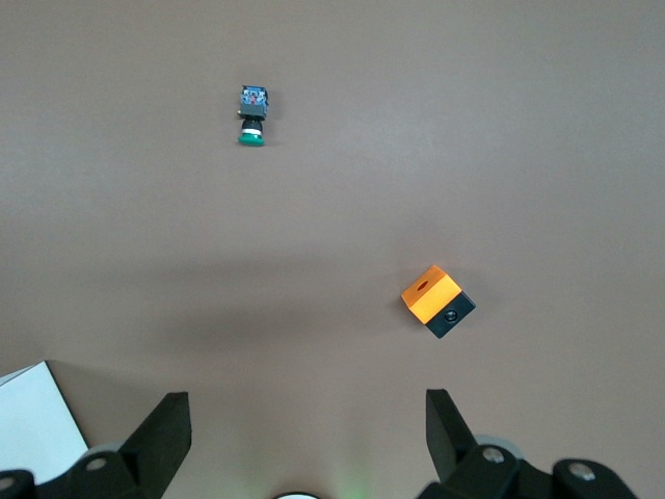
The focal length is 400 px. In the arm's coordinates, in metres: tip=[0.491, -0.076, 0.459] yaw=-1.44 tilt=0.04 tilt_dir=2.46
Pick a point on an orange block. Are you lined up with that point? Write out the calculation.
Orange block: pixel (440, 300)
Going straight down, the gripper lands at: (332, 247)
Gap right in the picture ≈ 0.150 m
Gap up in the picture ≈ -0.068 m
Picture right, in the arm's axes = (cos(yaw), sin(yaw)) = (cos(-1.44), sin(-1.44)) = (0.130, -0.991)
Picture up, in the arm's axes = (-sin(yaw), cos(yaw)) = (0.991, 0.130)
Move = gap right · picture right + gap up · picture up = 0.150 · (0.130, -0.991) + (-0.068) · (0.991, 0.130) = (-0.048, -0.157) m
Target = tip + move = (0.491, -0.076) + (-0.048, -0.157) = (0.443, -0.233) m
Distance to move = √((-0.048)² + (-0.157)²) = 0.164 m
Lined up (within 0.02 m)? 0.164 ≥ 0.02, so no
